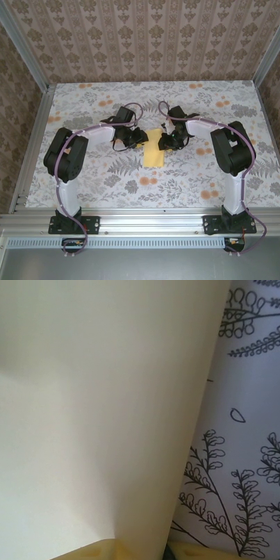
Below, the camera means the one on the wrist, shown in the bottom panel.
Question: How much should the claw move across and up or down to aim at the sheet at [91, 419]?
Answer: 0.02m to the left; 0.04m up

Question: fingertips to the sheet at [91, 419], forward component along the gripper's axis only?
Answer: 0.01m

